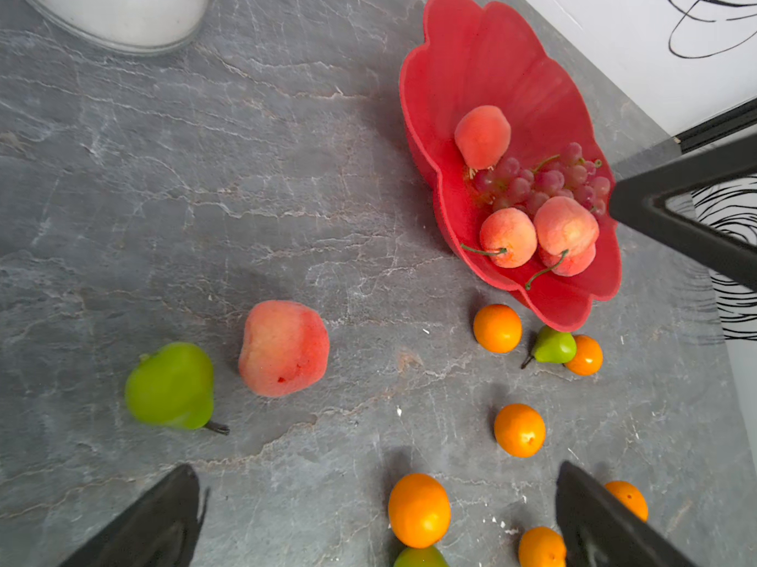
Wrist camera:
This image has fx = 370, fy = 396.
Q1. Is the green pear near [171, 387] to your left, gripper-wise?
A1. yes

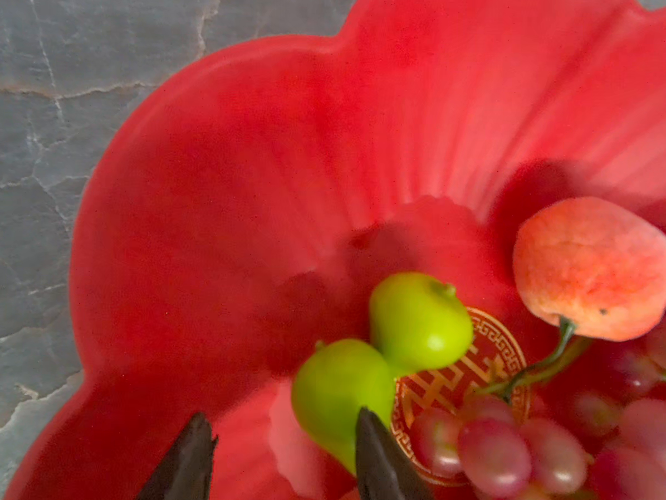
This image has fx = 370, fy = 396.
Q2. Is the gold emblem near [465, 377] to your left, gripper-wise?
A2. no

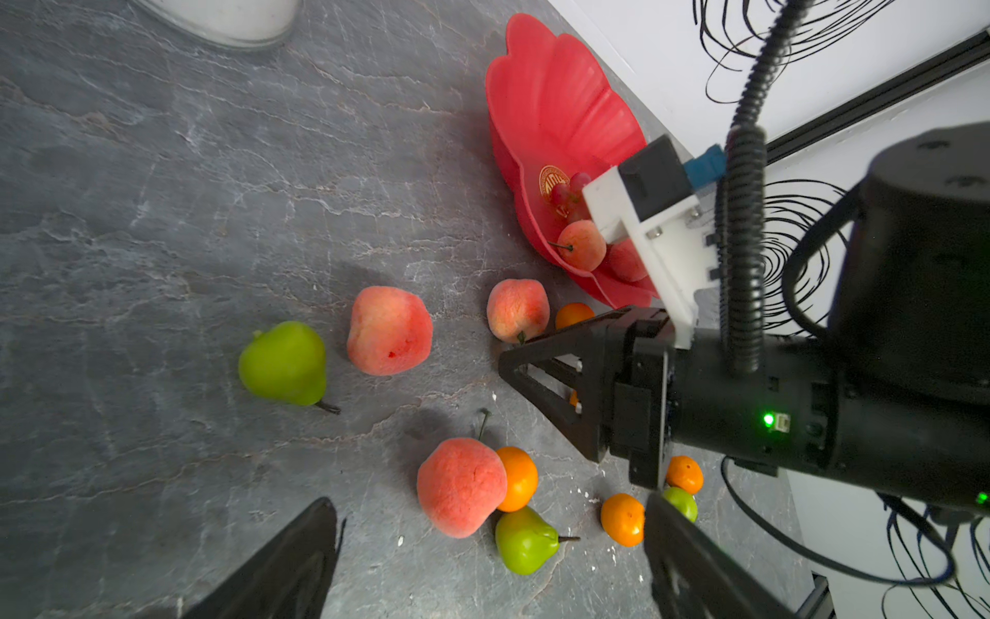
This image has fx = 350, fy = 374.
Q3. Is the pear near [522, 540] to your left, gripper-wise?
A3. no

